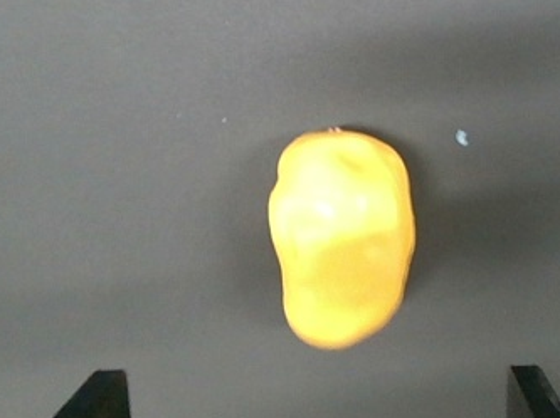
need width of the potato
Looks like 5.8 centimetres.
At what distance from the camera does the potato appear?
Depth: 25.0 centimetres.
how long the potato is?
Somewhere around 8.7 centimetres.
